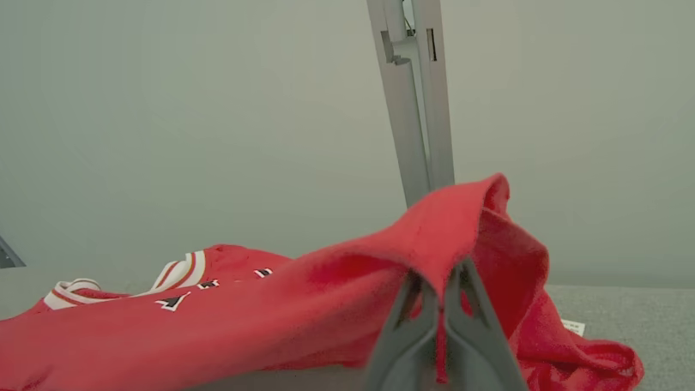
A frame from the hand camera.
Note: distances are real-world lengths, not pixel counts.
Input: I'd like to know the distance between the point at 195,189 and the point at 51,129.
Output: About 26.3 cm.
Input: I'd like to know the distance between the point at 124,126 and the point at 117,281.
Output: About 34.9 cm.
Input: I'd like to know the distance between the point at 136,153 and the point at 558,147.
Output: About 64.8 cm.
Input: How big is the depth gap between the point at 90,211 and the point at 195,189?
Output: About 13.4 cm.
Input: What is the distance between the camera and the point at 136,153?
Output: About 75.7 cm.
Input: From the camera, how far is the point at 51,129?
Output: About 79.7 cm.
